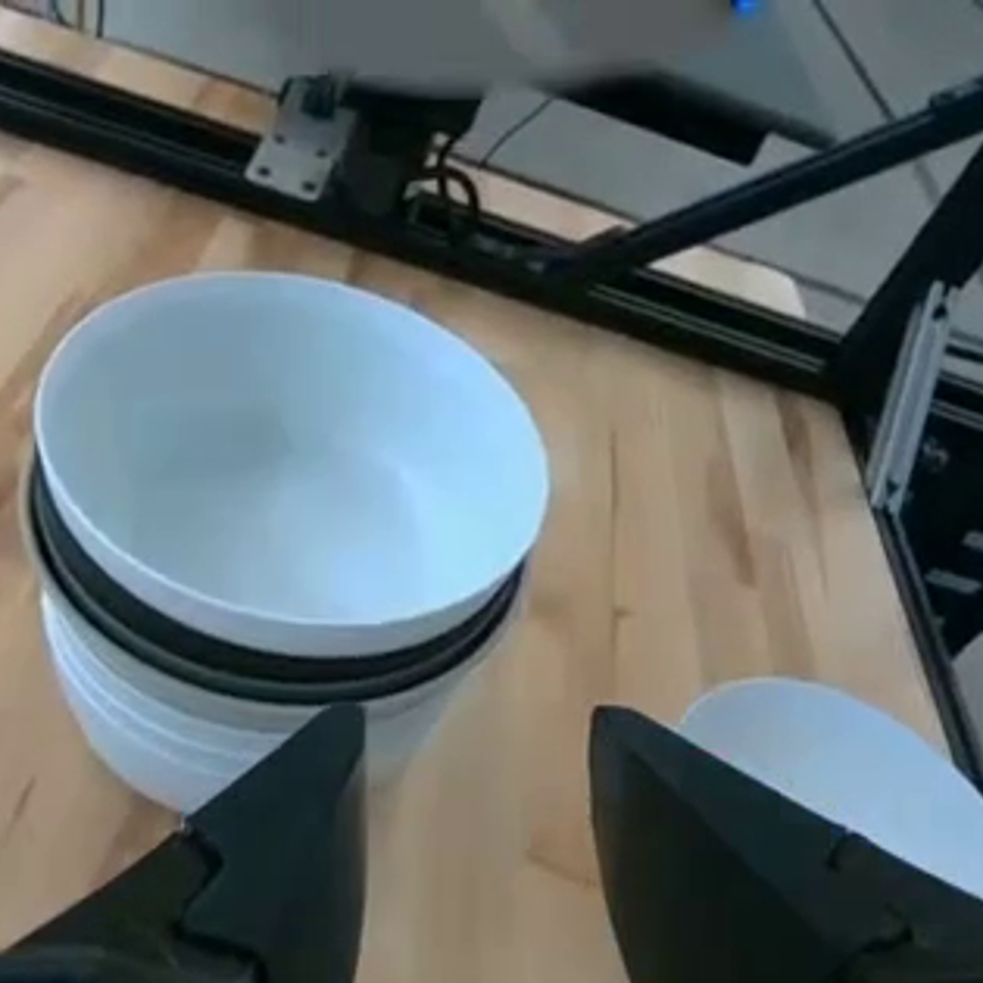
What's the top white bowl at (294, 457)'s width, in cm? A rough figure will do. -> 15 centimetres
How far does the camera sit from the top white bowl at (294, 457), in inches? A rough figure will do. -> 15 inches
